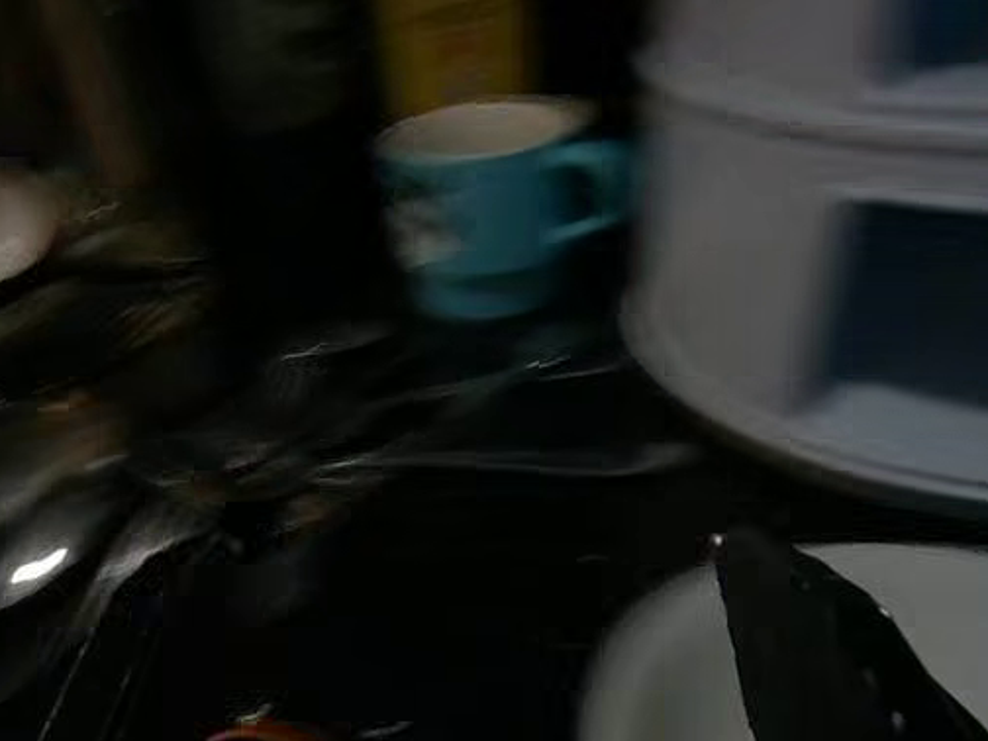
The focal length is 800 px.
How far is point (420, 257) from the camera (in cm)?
37.8
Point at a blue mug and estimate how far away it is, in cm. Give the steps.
Pixel: (481, 208)
Endpoints: (390, 226), (626, 187)
Size in the image = √((626 − 390)² + (226 − 187)²) = 239 px
Real size ≈ 11.0 cm
Depth = focal length × real size / size in the image = 800 × 11.0 / 239 = 36.8 cm
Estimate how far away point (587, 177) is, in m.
0.35
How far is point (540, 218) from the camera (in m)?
0.35
